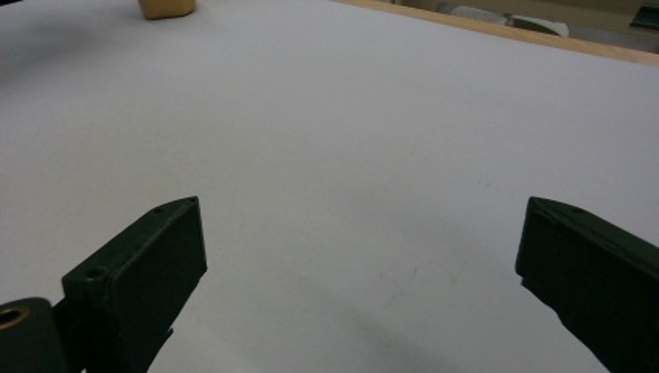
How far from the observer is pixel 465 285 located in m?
0.159

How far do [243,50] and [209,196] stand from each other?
0.670 ft

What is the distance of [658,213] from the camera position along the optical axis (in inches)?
7.41

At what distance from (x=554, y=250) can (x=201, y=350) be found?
0.133 m

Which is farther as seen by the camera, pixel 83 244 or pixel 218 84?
pixel 218 84

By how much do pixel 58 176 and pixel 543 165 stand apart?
0.313 metres

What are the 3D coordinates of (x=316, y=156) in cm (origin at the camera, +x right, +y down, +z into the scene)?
(-0.8, -2.0, 22.6)

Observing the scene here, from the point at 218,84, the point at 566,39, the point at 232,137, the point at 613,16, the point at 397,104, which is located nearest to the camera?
the point at 232,137

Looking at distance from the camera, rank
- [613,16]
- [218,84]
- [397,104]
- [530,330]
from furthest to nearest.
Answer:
1. [613,16]
2. [218,84]
3. [397,104]
4. [530,330]

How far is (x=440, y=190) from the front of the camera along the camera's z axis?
0.203 m

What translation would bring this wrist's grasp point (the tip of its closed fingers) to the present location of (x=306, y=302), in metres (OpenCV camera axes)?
(-0.019, 0.047, 0.042)

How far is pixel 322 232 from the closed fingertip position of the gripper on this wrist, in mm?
73

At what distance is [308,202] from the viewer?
197mm

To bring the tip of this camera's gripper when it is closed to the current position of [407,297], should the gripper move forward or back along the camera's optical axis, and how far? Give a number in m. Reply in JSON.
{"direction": "forward", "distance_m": 0.043}

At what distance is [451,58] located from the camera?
32.6 centimetres

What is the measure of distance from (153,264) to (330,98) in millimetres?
230

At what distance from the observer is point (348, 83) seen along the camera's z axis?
295 mm

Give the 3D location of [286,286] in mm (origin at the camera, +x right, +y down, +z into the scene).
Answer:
(-20, 48, 160)

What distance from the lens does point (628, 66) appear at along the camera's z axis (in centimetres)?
31.3

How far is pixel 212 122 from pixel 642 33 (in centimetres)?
140.9

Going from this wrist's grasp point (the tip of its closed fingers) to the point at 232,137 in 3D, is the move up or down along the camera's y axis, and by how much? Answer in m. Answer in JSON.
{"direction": "up", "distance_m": 0.041}

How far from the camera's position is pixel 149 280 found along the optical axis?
6.6cm

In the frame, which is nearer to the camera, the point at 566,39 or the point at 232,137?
the point at 232,137

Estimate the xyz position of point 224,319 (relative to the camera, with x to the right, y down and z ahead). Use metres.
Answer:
(-0.046, 0.059, 0.149)

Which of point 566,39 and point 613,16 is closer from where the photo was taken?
point 566,39

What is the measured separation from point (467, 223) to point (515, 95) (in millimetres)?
154

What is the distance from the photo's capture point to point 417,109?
0.264 m
